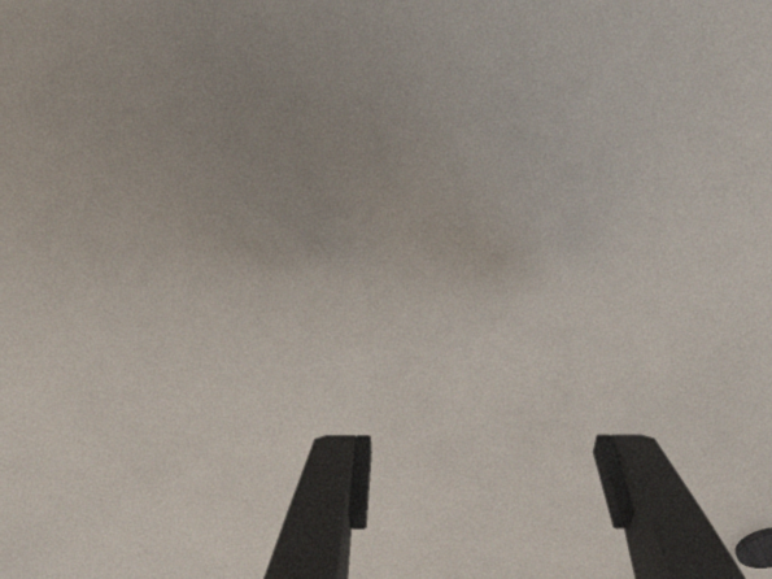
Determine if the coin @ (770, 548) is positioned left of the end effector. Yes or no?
No

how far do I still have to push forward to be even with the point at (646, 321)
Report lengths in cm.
Approximately 3.7 centimetres

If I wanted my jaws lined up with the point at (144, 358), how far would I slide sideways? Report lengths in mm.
Left by 68 millimetres

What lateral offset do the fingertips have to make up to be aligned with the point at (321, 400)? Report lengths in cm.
Left by 3.2 centimetres

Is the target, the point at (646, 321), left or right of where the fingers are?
Right

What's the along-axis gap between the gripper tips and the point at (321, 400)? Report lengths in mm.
Approximately 36 millimetres

